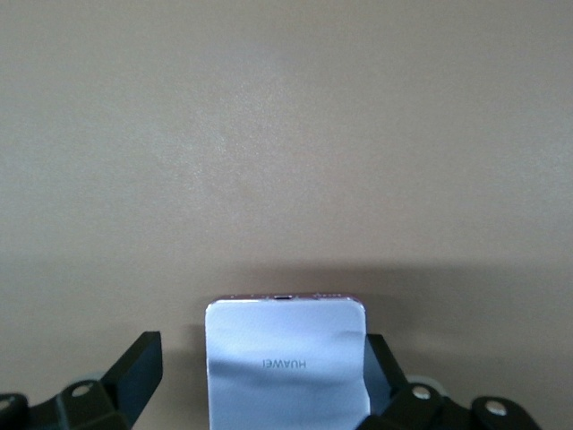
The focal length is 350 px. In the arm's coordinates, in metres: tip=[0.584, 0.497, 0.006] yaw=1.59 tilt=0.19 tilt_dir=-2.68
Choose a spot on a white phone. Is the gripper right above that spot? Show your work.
White phone: at (285, 353)
Going straight down, the gripper lands at: (265, 342)
Gap right in the picture ≈ 0.011 m
Gap up in the picture ≈ 0.001 m
Picture right, in the arm's axes = (cos(yaw), sin(yaw)) = (cos(1.59), sin(1.59)) = (-0.019, 1.000)
Picture up, in the arm's axes = (-sin(yaw), cos(yaw)) = (-1.000, -0.019)
Move = gap right * picture right + gap up * picture up = 0.011 * (-0.019, 1.000) + 0.001 * (-1.000, -0.019) = (-0.001, 0.011) m
New position = tip + move = (0.584, 0.497) + (-0.001, 0.011) = (0.583, 0.508) m
Distance to move = sqrt((-0.001)^2 + 0.011^2) = 0.011 m
Lined up (within 0.02 m)? 0.011 < 0.02, so yes
